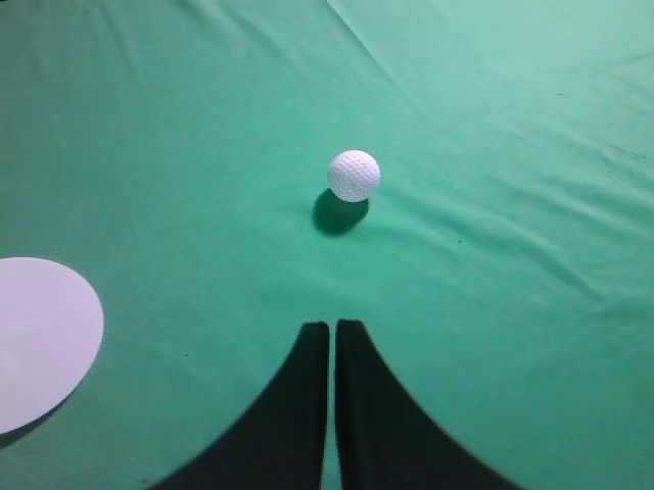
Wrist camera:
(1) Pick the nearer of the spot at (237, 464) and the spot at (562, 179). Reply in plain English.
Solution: That's the spot at (237, 464).
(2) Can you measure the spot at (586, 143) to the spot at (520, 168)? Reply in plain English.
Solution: I'd say 7.3 cm.
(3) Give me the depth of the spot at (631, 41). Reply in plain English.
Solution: It's about 54.2 cm away.
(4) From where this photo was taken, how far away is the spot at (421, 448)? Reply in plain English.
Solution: Roughly 7.0 cm from the viewpoint.
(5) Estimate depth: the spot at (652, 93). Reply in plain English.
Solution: Looks like 49.2 cm.
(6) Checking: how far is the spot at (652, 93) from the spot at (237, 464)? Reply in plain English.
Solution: Around 56.2 cm.
